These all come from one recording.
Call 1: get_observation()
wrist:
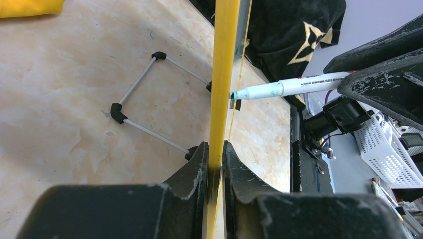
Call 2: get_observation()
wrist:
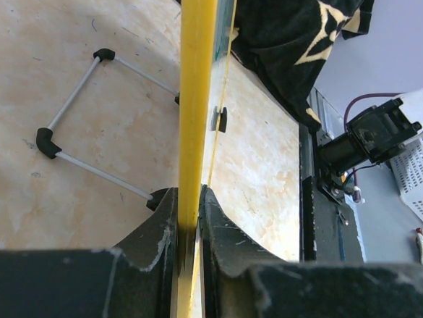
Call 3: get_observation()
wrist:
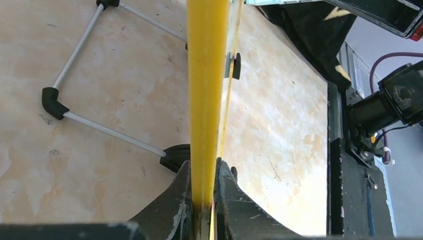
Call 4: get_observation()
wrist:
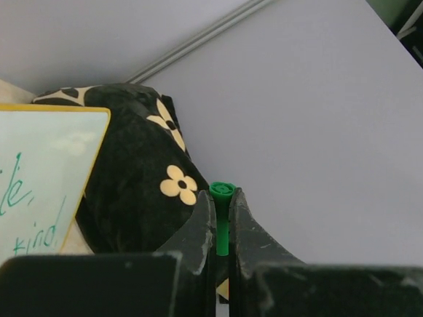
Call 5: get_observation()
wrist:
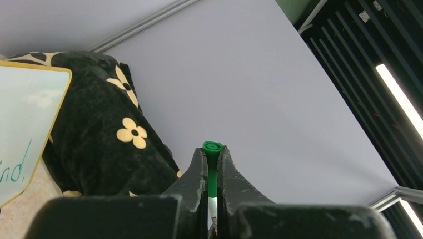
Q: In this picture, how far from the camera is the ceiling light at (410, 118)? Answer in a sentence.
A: The ceiling light at (410, 118) has a depth from the camera of 206.6 centimetres.
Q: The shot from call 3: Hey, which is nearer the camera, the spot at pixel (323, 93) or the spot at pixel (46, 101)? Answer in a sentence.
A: When the spot at pixel (323, 93) and the spot at pixel (46, 101) are compared by distance to the camera, the closer is the spot at pixel (46, 101).
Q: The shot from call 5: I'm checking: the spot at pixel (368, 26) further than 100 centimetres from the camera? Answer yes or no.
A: yes
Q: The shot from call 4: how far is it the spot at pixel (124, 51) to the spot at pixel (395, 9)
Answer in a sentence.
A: From the spot at pixel (124, 51) to the spot at pixel (395, 9) it is 211.8 centimetres.
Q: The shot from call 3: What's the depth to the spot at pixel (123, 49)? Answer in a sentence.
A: From where the picture was taken, the spot at pixel (123, 49) is about 30.5 centimetres away.
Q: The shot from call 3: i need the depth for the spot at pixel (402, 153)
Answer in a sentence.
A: The distance between the lens and the spot at pixel (402, 153) is 68.6 centimetres.
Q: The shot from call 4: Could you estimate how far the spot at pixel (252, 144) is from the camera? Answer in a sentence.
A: From the lens, the spot at pixel (252, 144) is about 91.4 centimetres away.
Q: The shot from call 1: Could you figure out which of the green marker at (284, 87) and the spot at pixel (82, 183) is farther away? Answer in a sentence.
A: When the green marker at (284, 87) and the spot at pixel (82, 183) are compared by camera distance, the farther is the spot at pixel (82, 183).
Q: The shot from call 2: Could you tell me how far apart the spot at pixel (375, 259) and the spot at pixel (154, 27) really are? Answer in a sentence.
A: Measured in 3D, the distance from the spot at pixel (375, 259) to the spot at pixel (154, 27) is 51.5 centimetres.
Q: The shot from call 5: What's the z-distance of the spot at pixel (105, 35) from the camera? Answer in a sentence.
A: Relative to the camera, the spot at pixel (105, 35) sits at a depth of 91.2 centimetres.
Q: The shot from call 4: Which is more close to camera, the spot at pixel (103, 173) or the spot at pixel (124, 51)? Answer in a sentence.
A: Between the spot at pixel (103, 173) and the spot at pixel (124, 51), the one that comes first in depth is the spot at pixel (103, 173).
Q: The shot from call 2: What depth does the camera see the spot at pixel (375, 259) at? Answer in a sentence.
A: By my estimate, the spot at pixel (375, 259) is 54.4 centimetres from the camera.
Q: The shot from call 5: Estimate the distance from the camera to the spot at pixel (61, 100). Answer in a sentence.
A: The spot at pixel (61, 100) appears at a camera distance of 48.5 centimetres.
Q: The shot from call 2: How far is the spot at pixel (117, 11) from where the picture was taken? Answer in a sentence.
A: The spot at pixel (117, 11) sits 39.3 centimetres from the camera.
